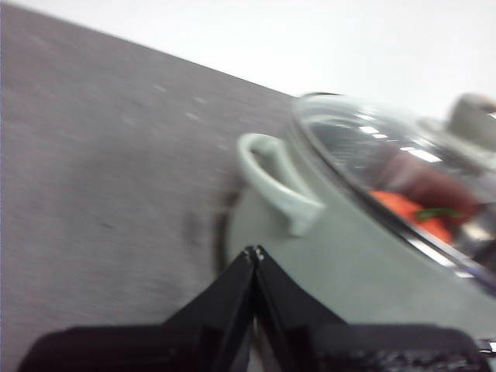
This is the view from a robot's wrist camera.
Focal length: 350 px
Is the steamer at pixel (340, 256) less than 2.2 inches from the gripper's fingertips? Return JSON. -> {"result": false}
